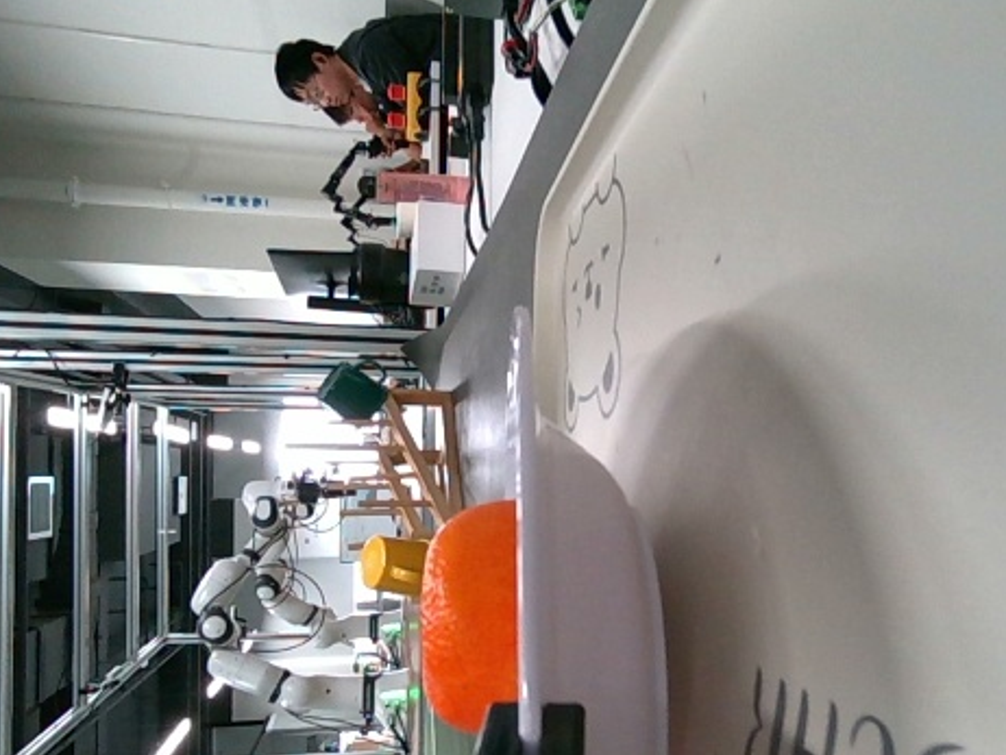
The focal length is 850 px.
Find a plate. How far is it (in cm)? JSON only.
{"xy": [593, 649], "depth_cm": 17.1}
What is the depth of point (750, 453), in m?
0.20
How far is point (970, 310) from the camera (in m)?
0.12
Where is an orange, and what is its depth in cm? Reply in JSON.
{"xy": [471, 555], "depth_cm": 21.4}
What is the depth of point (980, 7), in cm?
12.3
